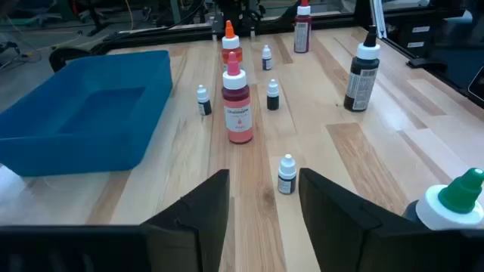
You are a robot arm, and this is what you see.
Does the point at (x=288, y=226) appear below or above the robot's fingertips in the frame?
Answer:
below
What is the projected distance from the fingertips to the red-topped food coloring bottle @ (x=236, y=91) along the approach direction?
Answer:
19.4 centimetres
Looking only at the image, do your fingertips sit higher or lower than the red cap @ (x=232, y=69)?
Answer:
lower
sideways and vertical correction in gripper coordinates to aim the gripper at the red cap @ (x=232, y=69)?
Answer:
2.4 centimetres to the left; 3.4 centimetres up
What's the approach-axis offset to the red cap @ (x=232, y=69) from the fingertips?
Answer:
19.6 centimetres
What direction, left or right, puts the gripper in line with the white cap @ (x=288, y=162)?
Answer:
right
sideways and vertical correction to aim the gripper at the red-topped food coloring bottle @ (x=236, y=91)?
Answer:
2.0 centimetres to the left; 0.9 centimetres up
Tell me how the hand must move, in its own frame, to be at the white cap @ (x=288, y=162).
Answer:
3.4 centimetres to the right; 5.2 centimetres down; 12.7 centimetres forward
